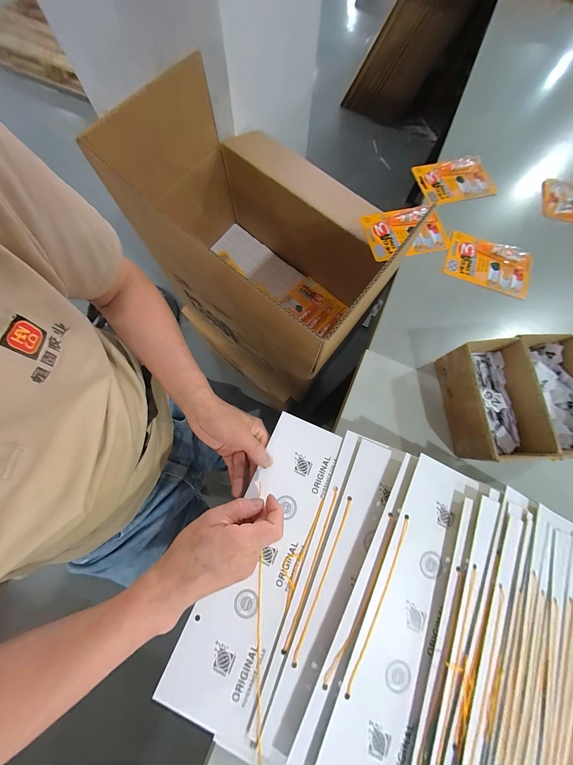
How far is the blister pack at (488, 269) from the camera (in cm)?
46.8
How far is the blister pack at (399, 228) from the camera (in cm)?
47.7
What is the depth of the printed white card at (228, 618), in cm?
30.2
